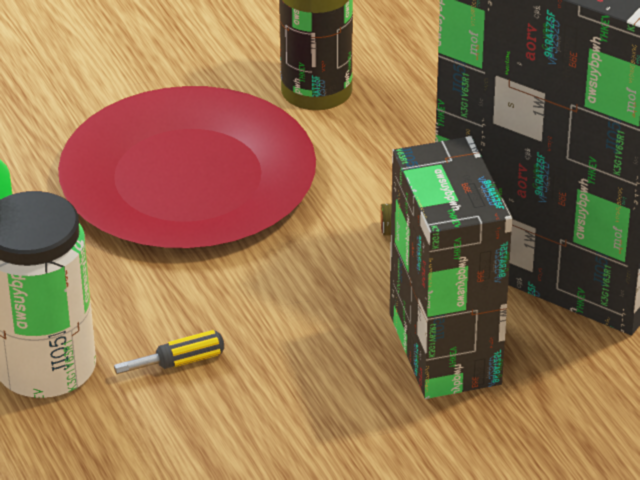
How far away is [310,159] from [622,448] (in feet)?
1.302

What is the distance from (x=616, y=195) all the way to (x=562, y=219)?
0.060 meters

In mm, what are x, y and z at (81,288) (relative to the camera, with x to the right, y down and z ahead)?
(-175, 36, 1739)

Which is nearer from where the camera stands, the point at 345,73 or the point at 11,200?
the point at 11,200

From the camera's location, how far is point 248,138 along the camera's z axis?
6.617 ft

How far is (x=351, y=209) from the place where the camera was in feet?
6.412

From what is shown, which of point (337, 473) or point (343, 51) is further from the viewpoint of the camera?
point (343, 51)

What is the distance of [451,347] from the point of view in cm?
175.6

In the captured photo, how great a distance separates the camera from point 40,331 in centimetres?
173.7

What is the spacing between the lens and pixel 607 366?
181.1cm

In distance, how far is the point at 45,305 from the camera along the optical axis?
172.2cm

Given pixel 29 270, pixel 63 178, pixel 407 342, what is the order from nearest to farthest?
pixel 29 270, pixel 407 342, pixel 63 178

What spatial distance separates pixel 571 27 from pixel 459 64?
0.113m

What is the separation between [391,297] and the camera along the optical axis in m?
1.838

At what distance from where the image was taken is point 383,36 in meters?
2.138

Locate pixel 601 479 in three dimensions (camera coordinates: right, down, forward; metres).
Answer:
(0.204, 0.174, 1.721)

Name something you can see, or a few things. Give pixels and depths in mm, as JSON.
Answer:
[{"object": "box", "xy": [449, 266], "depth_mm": 1702}, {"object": "screwdriver", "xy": [179, 352], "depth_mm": 1800}]

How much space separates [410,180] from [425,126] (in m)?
0.324
